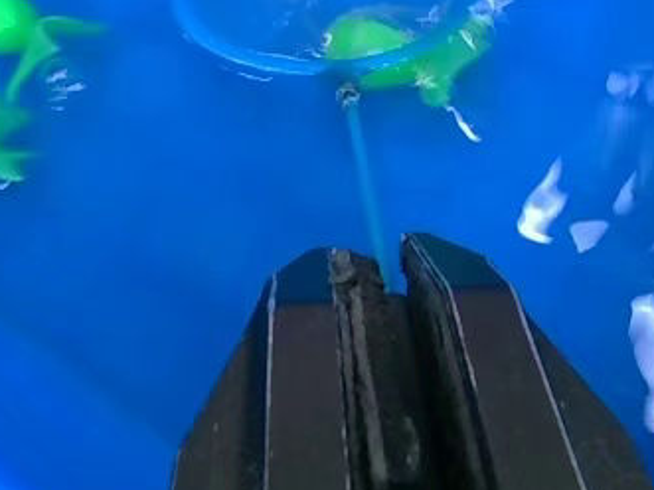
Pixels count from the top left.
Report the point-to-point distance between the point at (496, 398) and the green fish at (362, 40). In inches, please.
roughly 4.1 inches
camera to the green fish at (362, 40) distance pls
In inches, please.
roughly 6.0 inches
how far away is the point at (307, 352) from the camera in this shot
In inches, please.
roughly 2.6 inches
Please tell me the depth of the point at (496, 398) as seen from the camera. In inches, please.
roughly 2.5 inches
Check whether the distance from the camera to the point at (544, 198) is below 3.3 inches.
no
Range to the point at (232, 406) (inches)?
roughly 2.6 inches
